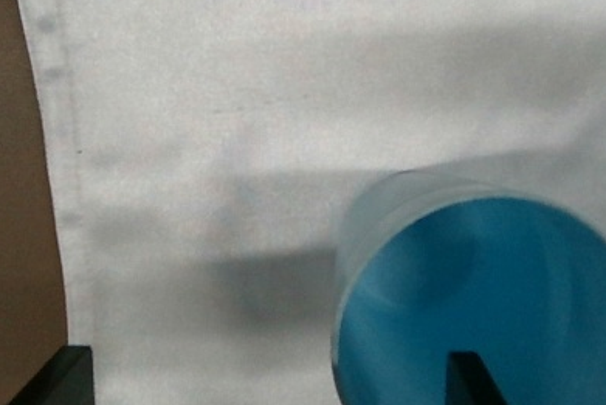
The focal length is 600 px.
What forward advance puts the fingertips level with the blue cup at column 488, row 339 (m)? Answer: 0.038 m
Which way is the blue cup at column 488, row 339 from the fingertips, left or right, and how far (m)? Answer: right 0.071 m
